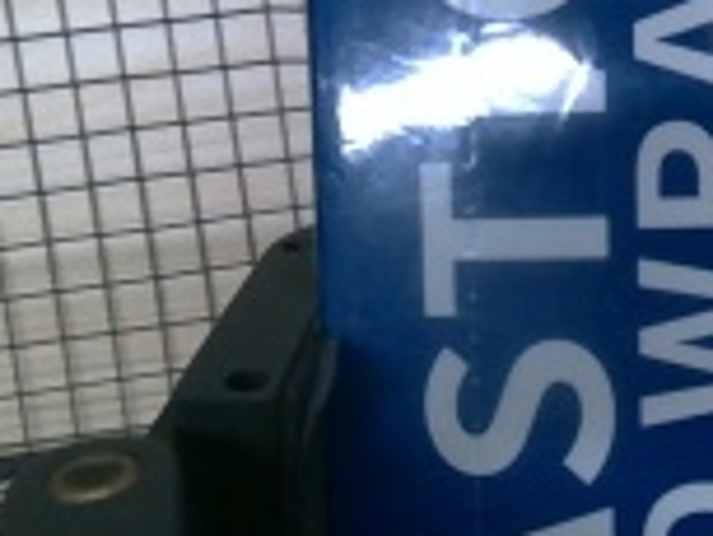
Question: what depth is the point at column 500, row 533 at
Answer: 7.9 cm

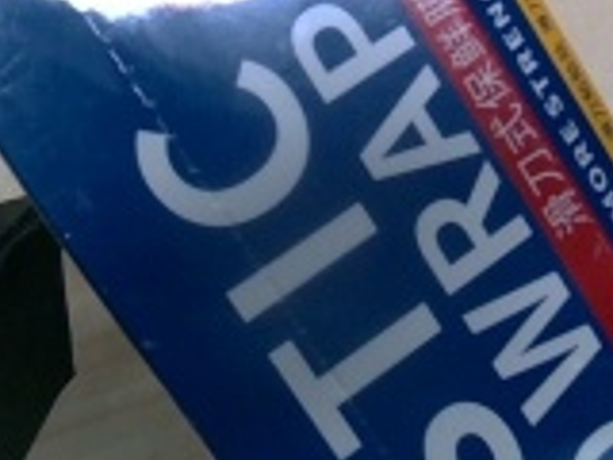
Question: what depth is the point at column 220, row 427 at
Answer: 6.6 cm

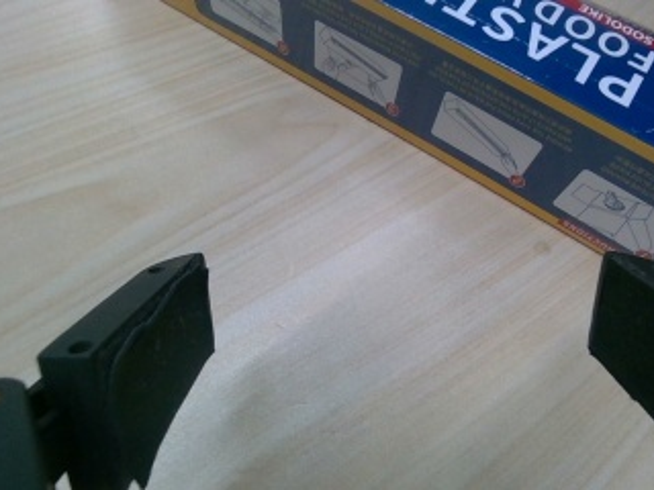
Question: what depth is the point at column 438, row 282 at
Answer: 15.3 cm

